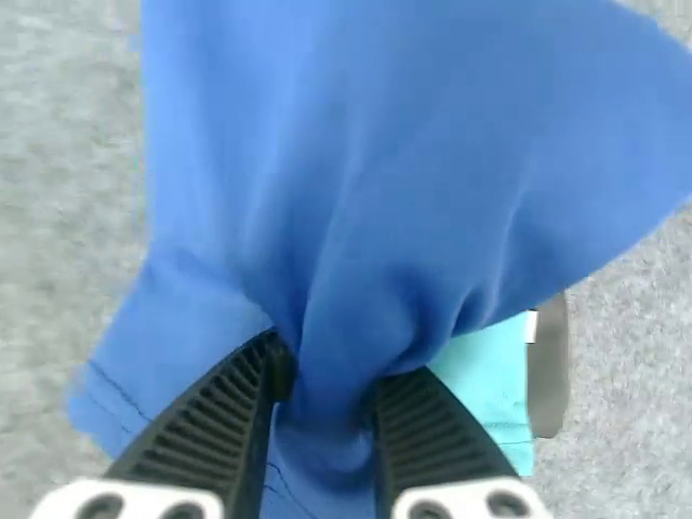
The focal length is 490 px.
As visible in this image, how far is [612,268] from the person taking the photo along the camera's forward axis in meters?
0.255

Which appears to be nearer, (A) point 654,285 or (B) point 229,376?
(B) point 229,376

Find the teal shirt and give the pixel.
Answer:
(481, 390)

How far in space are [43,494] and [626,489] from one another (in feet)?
0.929

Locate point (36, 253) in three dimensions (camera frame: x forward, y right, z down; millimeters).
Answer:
(205, -135, -3)

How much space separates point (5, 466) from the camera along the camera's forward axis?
206 mm

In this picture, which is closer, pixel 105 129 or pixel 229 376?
pixel 229 376

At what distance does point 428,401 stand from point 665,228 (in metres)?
0.220

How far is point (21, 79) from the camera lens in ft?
0.664

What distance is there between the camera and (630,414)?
25.8cm

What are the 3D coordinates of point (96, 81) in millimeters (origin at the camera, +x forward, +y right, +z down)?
(207, -110, -76)

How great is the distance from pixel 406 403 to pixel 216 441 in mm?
38

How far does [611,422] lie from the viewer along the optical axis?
256 mm

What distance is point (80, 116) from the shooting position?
0.207 meters

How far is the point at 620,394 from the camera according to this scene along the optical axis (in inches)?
10.12

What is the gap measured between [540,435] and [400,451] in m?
0.162

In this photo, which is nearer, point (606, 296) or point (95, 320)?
point (95, 320)

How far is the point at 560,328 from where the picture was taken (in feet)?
0.720
